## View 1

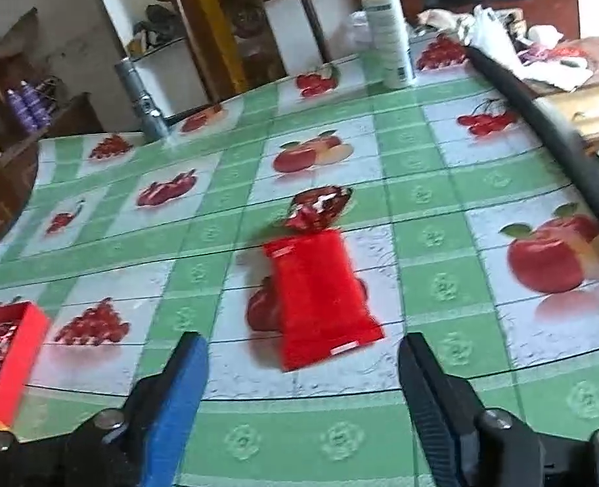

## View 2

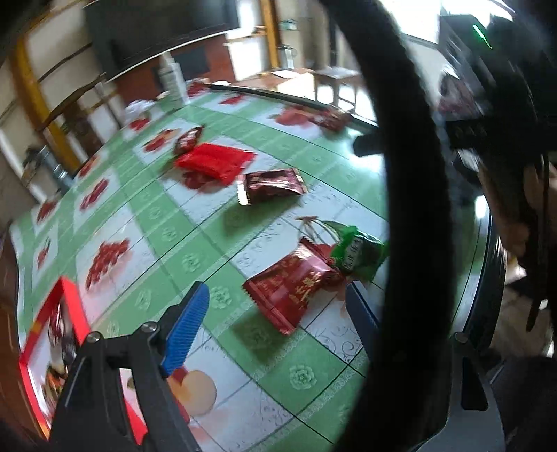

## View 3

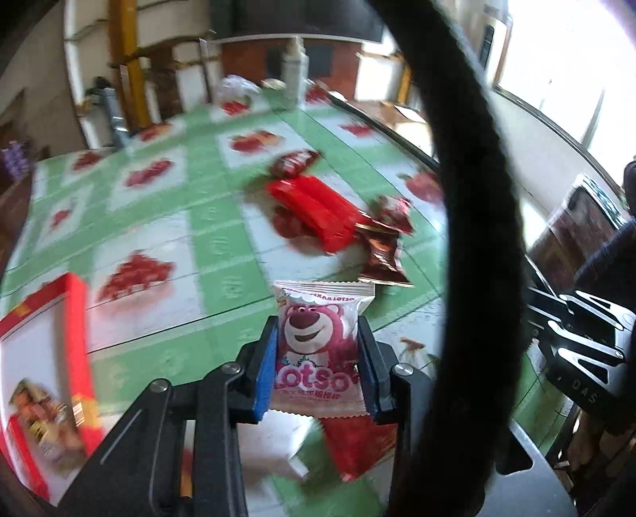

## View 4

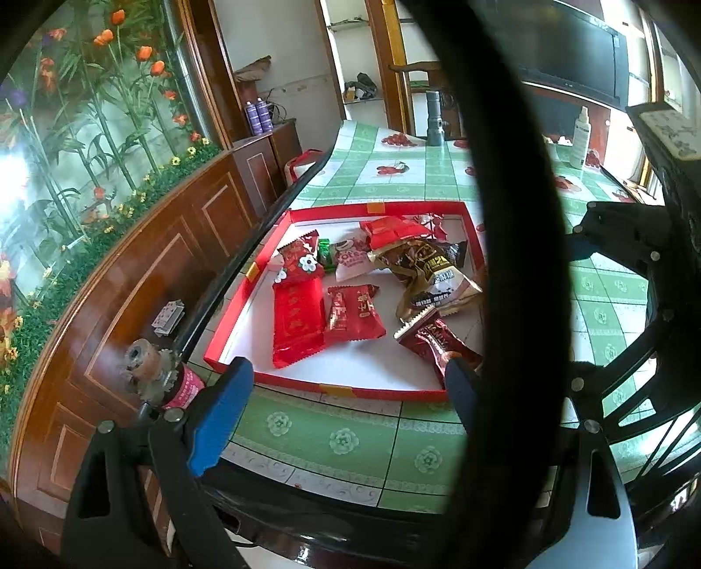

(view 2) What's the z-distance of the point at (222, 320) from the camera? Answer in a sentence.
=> It's 16.5 cm away.
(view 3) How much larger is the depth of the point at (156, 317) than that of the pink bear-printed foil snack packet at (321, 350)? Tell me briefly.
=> About 7.1 cm further away.
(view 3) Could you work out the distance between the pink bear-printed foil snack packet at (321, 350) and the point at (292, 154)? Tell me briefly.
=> 24.3 cm or so.
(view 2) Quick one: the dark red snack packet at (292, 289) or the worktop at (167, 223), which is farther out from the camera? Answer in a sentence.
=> The worktop is further.
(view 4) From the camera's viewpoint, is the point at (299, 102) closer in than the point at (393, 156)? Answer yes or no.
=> No.
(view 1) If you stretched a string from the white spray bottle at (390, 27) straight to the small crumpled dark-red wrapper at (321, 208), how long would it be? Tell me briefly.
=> About 28.7 cm apart.
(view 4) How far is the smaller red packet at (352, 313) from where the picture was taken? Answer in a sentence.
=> It's roughly 24.0 cm from the lens.
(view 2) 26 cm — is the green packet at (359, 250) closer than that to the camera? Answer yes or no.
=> Yes.
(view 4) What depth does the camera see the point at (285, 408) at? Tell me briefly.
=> Depth: 21.2 cm.
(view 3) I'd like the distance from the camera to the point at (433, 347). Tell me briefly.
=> 17.6 cm or so.
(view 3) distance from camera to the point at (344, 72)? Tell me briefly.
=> 145.0 cm or so.
